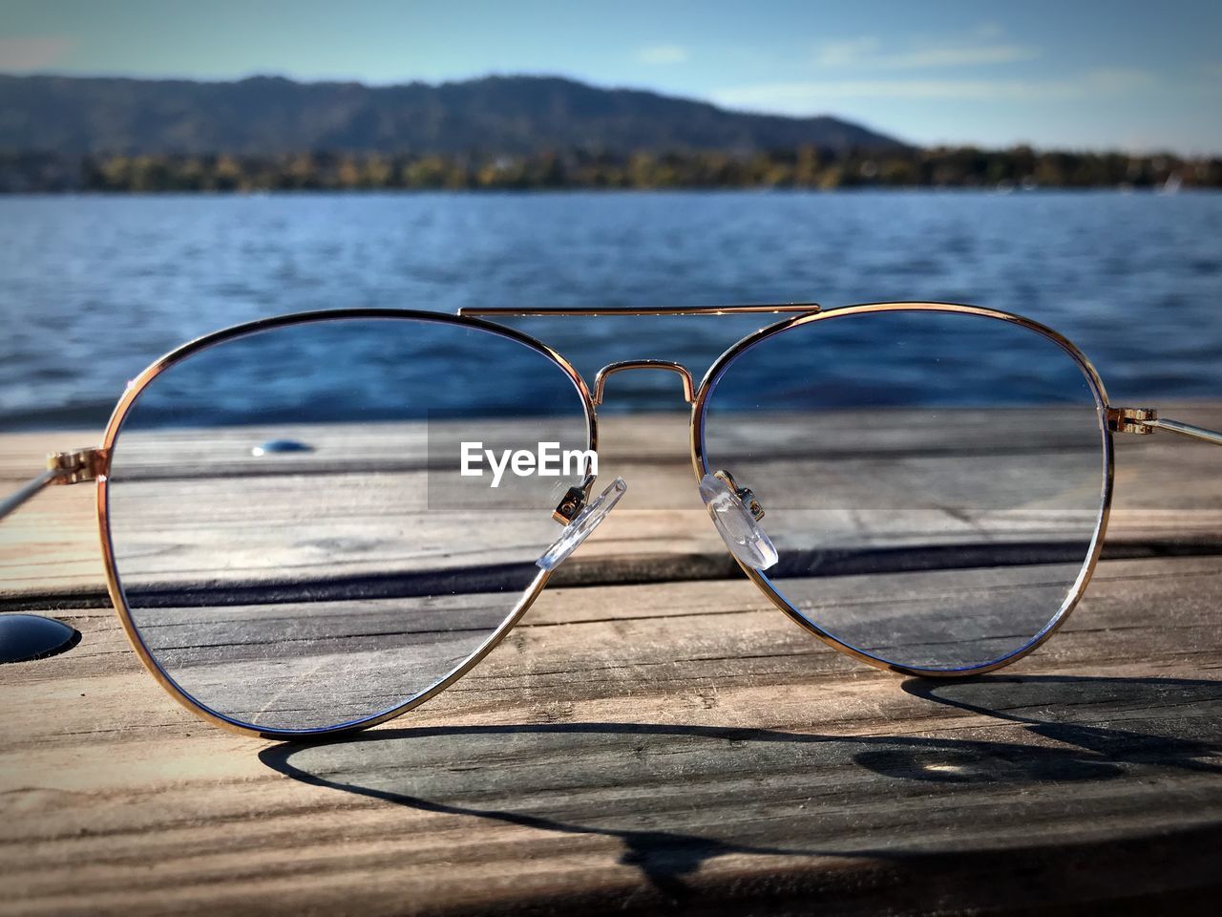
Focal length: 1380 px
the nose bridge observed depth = 6.8 inches
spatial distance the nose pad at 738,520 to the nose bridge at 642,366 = 0.9 inches
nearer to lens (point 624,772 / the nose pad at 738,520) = point 624,772
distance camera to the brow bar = 6.7 inches
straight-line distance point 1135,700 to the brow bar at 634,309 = 2.9 inches
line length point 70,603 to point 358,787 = 2.3 inches
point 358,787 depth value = 5.4 inches
